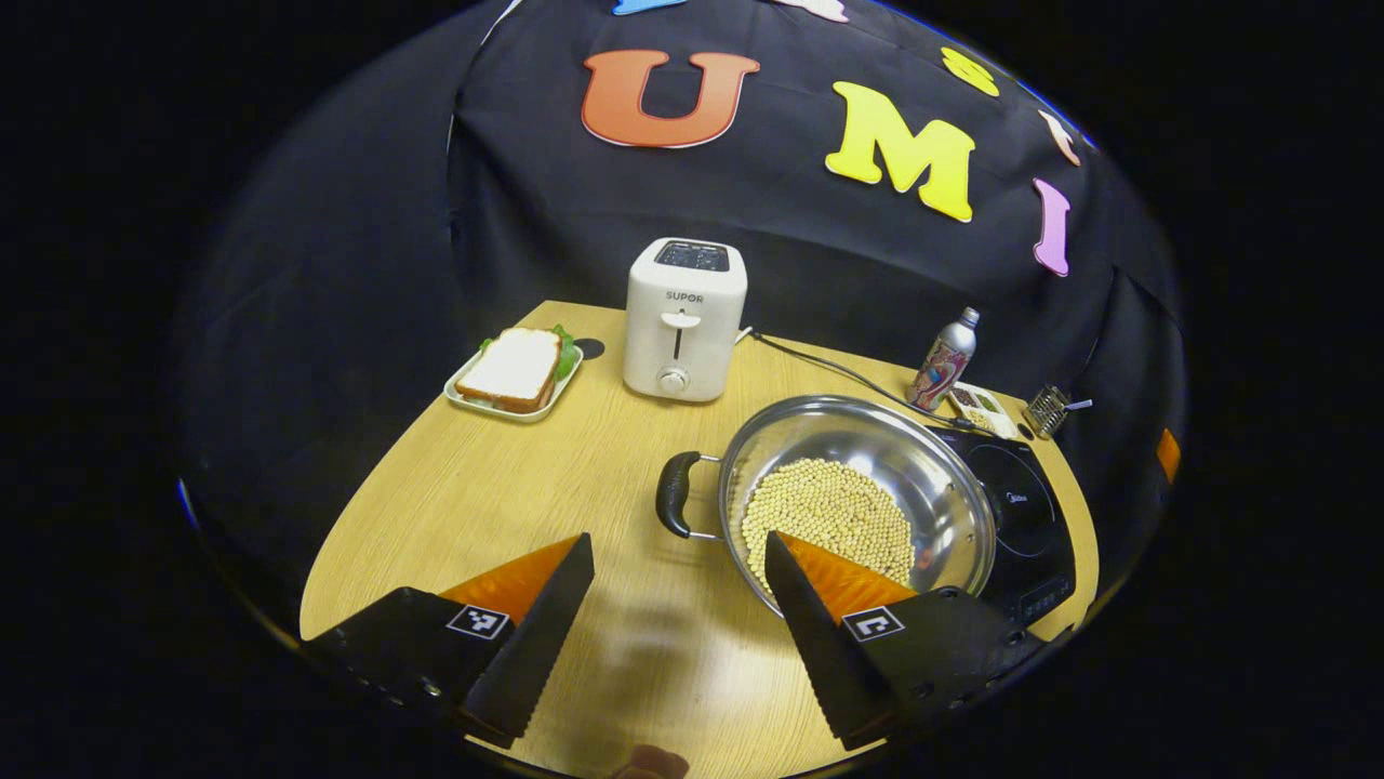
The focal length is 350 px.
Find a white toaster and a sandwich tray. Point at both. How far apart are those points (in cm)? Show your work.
White toaster: pixel (684, 304), depth ≈ 30.7 cm
Sandwich tray: pixel (482, 407), depth ≈ 31.0 cm
Difference in the image plane ≈ 23.4 cm
Depth difference = 31.0 - 30.7 = 0.3 cm
Total distance = √(difference in the image plane² + depth difference²) = √(23.4² + 0.3²) = 23.4 cm
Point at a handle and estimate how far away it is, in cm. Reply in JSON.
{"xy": [670, 499], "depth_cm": 21.0}
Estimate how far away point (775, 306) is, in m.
0.612
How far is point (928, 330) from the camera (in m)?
0.599
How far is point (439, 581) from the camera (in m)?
0.173
